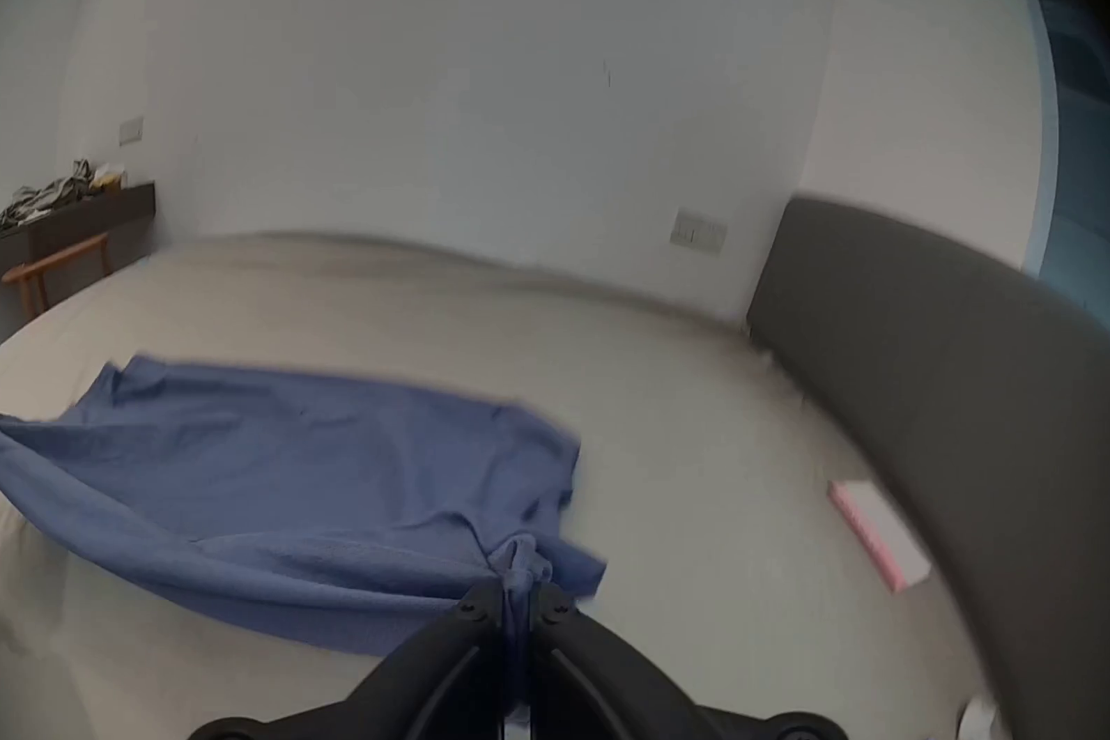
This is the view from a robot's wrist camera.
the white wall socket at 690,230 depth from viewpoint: 1.059 m
